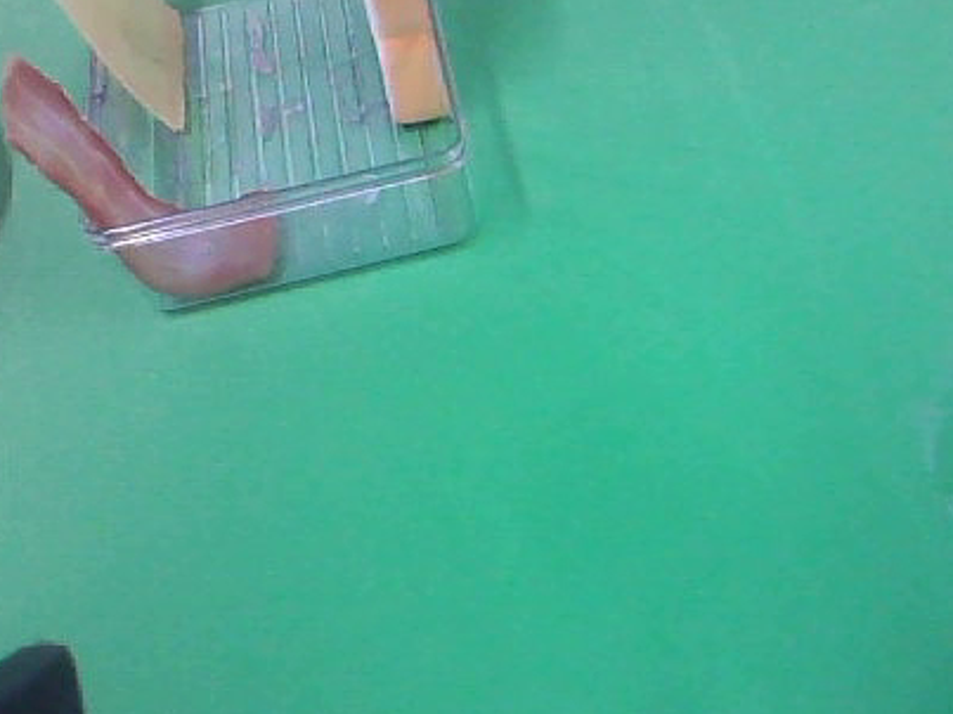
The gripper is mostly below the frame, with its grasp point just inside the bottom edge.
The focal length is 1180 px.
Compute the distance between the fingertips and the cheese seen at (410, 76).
~357 mm

